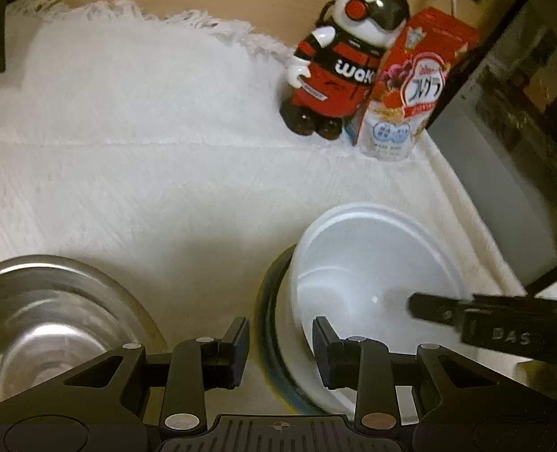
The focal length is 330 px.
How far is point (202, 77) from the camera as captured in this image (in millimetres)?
382

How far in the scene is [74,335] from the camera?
203mm

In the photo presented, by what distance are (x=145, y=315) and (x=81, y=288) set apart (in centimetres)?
4.9

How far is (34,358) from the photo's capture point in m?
0.182

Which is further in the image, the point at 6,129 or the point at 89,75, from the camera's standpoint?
the point at 89,75

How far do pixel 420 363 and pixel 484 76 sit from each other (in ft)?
1.880

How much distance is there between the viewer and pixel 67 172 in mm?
283

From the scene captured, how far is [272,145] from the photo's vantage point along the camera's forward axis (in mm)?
415

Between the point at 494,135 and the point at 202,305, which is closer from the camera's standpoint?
the point at 202,305

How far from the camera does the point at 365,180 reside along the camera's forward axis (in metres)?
0.447

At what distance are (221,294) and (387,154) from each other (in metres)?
0.329

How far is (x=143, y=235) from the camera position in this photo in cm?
28.5

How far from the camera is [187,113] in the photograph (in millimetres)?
373

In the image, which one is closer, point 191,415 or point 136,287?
point 191,415

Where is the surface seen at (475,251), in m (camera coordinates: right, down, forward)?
(0.298, 0.036, 0.443)

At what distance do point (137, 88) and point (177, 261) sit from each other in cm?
21.1

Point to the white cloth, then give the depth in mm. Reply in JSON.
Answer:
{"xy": [145, 191], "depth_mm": 311}

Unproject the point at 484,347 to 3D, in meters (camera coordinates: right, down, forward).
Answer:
(0.119, 0.068, 0.157)
